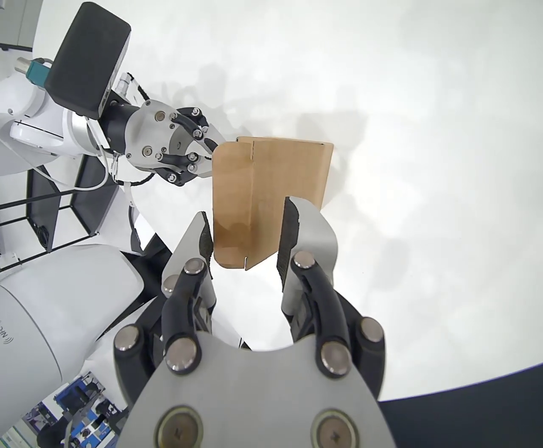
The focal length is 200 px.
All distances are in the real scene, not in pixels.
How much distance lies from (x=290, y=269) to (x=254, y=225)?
5.2 cm

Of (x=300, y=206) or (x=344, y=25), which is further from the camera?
(x=344, y=25)

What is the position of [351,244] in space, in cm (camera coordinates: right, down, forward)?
(11.3, 3.6, 25.5)

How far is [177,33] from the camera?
25.5cm

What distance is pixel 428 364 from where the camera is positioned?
0.851 feet

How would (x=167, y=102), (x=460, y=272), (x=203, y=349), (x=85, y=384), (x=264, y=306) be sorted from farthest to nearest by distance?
(x=85, y=384) > (x=264, y=306) > (x=167, y=102) > (x=460, y=272) > (x=203, y=349)

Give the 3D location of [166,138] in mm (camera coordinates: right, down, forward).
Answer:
(-97, -78, 204)

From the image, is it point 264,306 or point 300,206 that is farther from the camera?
point 264,306

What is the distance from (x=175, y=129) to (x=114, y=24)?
0.09 metres

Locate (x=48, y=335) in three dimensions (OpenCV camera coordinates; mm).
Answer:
(-333, 187, 292)

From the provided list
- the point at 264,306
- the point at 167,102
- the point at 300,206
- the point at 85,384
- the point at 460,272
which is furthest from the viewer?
the point at 85,384

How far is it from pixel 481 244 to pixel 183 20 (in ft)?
1.44

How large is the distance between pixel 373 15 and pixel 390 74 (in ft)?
0.19

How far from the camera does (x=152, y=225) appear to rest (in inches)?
15.68

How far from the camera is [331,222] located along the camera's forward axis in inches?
10.11

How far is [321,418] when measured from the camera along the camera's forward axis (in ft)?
0.15

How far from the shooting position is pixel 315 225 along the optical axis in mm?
101

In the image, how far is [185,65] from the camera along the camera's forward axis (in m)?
0.27

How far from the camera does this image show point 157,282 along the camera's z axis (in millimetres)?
717

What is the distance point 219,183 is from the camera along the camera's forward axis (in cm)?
11.9

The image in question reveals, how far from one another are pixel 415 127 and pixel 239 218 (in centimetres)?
20.0

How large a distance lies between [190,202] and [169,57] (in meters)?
0.21

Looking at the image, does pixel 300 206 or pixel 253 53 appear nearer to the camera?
pixel 300 206
